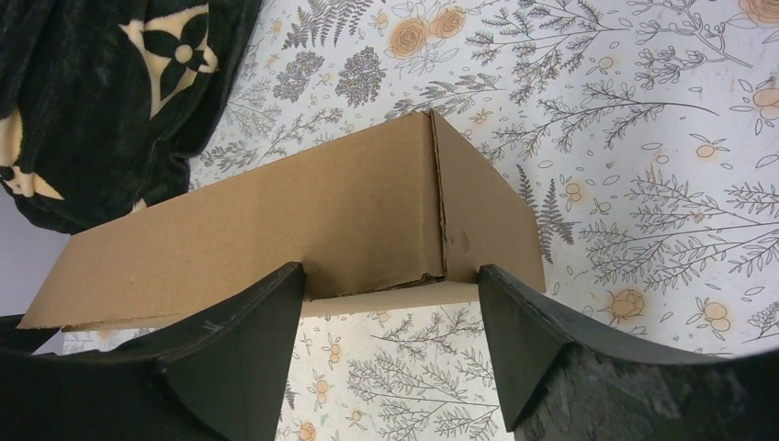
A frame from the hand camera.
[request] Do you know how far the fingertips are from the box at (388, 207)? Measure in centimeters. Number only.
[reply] 3
